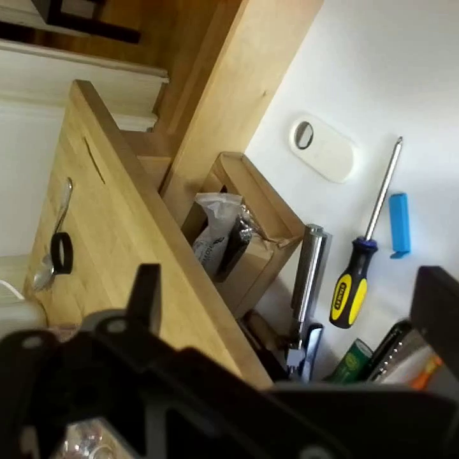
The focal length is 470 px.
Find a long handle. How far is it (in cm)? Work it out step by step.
Position in the image: (350, 285)
Edges: (338, 326), (367, 240)
Apparent size = √((367 − 338)² + (326 − 240)²) = 91 px
Real size ≈ 9.5 cm
Depth = focal length × real size / apparent size = 470 × 9.5 / 91 = 49.1 cm
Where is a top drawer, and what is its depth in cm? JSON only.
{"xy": [124, 231], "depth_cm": 48.9}
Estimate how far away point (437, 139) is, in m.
0.428
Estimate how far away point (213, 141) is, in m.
0.587
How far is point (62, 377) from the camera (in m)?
0.110
